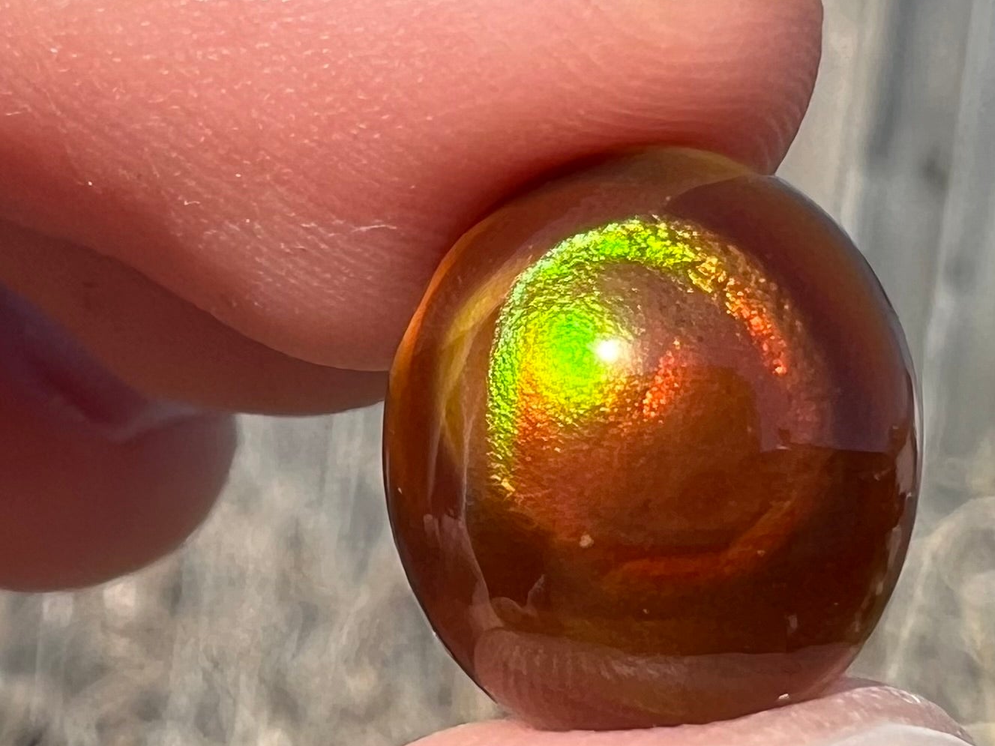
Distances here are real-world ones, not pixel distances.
distance the spot at pixel column 566, row 437 to the spot at pixel column 495, row 534:
4 millimetres.
range the spot at pixel column 537, row 142 to the orange-brown gemstone at column 652, row 447:
14 millimetres.
the orange-brown gemstone at column 652, row 447 depth:
56 millimetres.
depth reading for the spot at pixel column 566, row 437:
56 millimetres.
range to the spot at pixel column 537, row 142:
65 millimetres.
the spot at pixel column 873, row 570 depth (from camera):
59 millimetres.
the spot at pixel column 495, row 534 depth from viewpoint:
57 millimetres.
